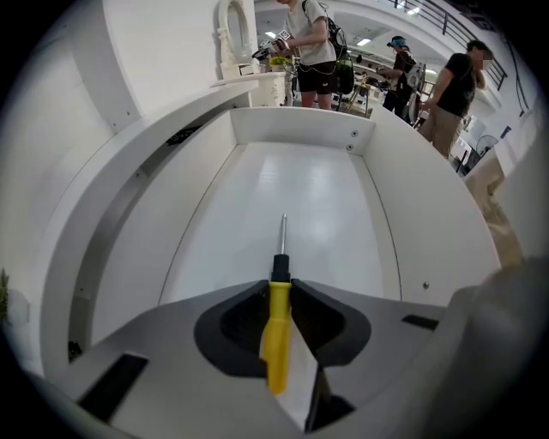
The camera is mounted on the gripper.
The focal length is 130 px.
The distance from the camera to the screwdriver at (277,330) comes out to 9 centimeters.
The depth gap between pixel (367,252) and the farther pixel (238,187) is 5 centimeters.
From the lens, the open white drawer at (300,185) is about 18 centimeters away.
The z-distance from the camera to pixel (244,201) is 17 centimeters.
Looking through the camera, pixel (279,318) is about 9 centimeters away.
